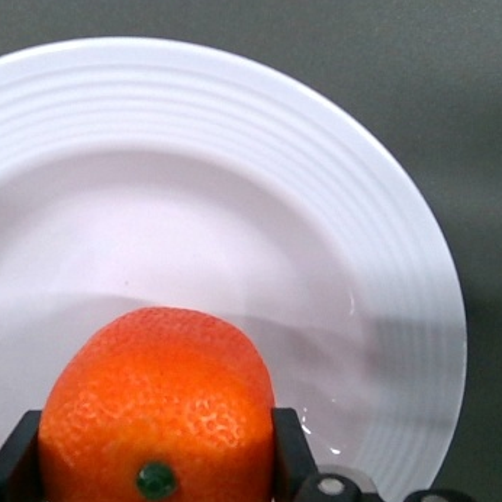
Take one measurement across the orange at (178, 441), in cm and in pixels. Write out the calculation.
True span ≈ 5.7 cm
Edges: (38, 441), (273, 441)
Span in pixels = 273 - 38 = 235 px
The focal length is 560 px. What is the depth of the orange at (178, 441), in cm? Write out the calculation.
Distance = focal length * true span / span in pixels = 560 * 5.7 / 235 = 13.6 cm
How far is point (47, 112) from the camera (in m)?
0.169
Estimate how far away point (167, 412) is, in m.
0.129
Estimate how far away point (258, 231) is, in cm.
18.7
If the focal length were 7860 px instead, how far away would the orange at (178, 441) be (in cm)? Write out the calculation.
Distance = focal length * true span / span in pixels = 7860 * 5.7 / 235 = 190.6 cm
